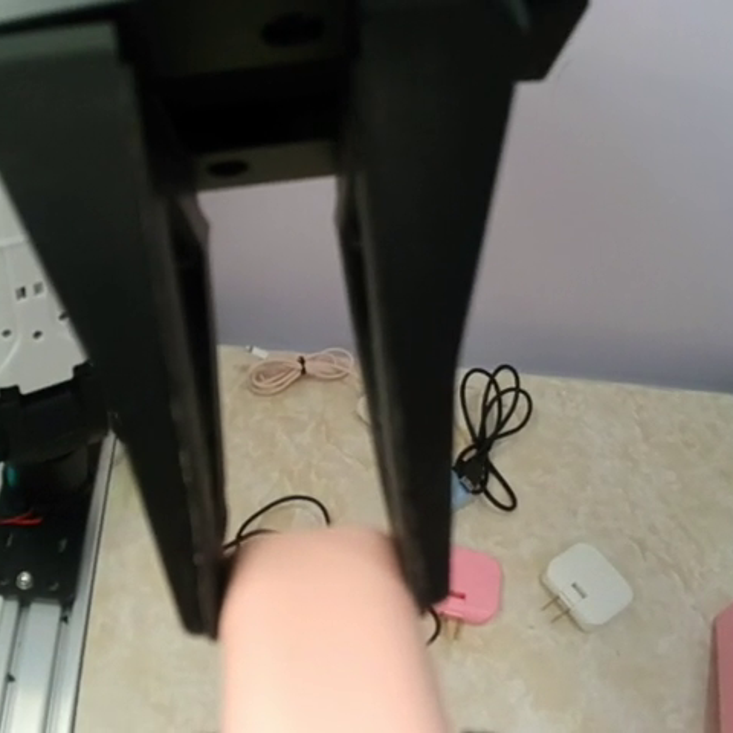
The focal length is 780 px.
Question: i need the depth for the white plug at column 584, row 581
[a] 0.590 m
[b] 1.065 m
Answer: a

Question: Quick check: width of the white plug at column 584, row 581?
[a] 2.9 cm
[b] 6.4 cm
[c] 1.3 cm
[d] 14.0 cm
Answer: b

